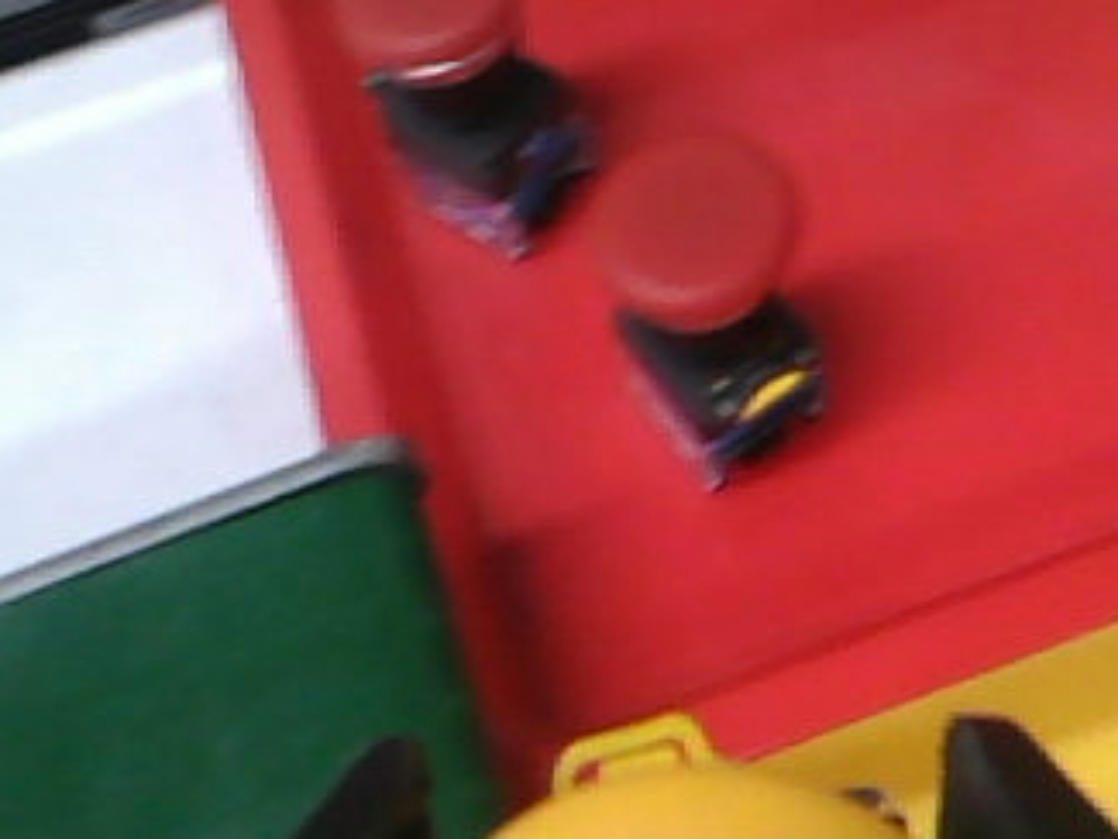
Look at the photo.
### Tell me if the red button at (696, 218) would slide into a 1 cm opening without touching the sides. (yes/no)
No

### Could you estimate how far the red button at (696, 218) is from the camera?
Roughly 29.3 cm.

